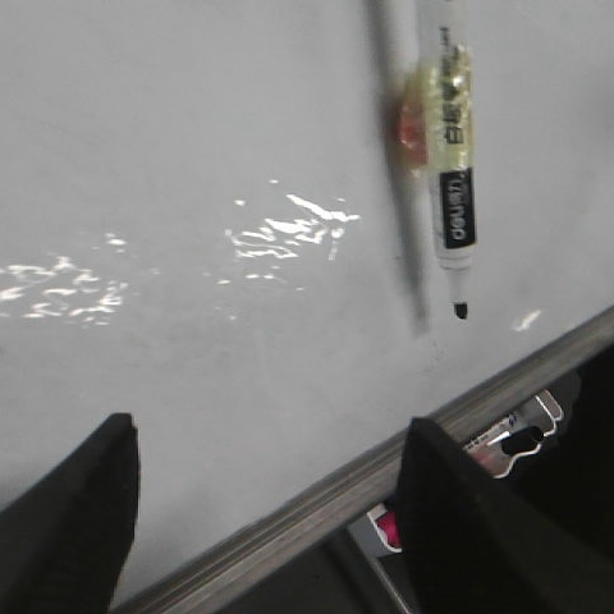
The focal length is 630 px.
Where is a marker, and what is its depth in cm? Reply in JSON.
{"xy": [440, 88], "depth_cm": 21.2}
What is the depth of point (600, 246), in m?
0.338
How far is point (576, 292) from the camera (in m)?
0.328
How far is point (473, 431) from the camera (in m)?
0.272
